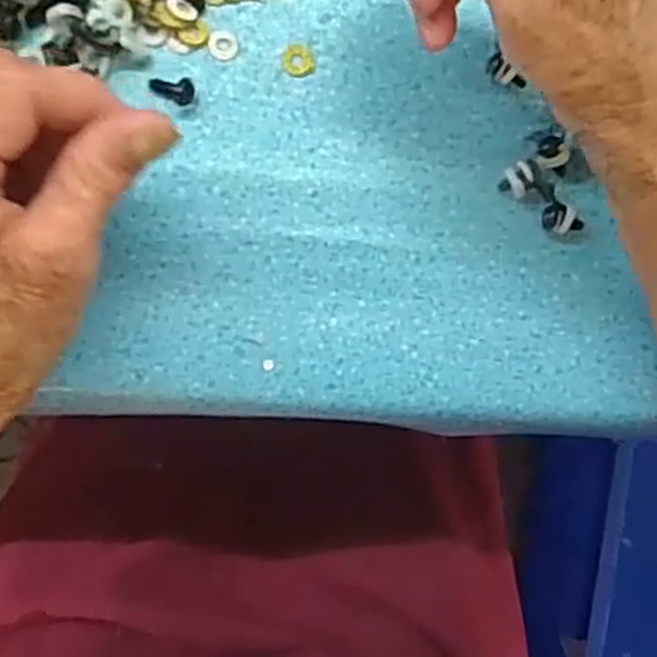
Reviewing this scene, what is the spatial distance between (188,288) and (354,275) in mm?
65

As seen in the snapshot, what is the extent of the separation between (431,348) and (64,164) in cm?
15.2

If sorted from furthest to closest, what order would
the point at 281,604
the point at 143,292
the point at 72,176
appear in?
the point at 281,604 > the point at 143,292 > the point at 72,176

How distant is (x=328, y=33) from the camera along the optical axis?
1.119ft

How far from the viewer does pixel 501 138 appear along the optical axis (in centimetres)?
34.4

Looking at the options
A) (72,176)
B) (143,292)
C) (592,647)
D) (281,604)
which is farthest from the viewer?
(592,647)

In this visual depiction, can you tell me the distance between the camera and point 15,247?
0.257 meters

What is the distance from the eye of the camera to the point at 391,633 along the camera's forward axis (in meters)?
0.448

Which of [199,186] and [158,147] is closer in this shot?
[158,147]

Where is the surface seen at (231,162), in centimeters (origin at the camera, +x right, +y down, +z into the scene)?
(-3.7, -6.4, 33.5)

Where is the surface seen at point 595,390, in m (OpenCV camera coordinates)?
(0.112, 0.026, 0.342)

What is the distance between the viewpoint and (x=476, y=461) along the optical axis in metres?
0.495

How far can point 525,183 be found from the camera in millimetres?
336

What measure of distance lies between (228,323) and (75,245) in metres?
0.080

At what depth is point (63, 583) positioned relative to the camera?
0.447m

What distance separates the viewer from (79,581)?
1.469 feet

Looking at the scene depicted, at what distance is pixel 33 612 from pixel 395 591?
192mm

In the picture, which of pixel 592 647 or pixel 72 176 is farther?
pixel 592 647

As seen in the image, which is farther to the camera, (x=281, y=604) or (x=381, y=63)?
(x=281, y=604)

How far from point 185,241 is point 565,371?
162 mm

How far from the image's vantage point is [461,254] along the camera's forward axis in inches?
13.41

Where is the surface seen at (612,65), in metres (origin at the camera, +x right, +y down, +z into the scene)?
(0.086, -0.079, 0.253)
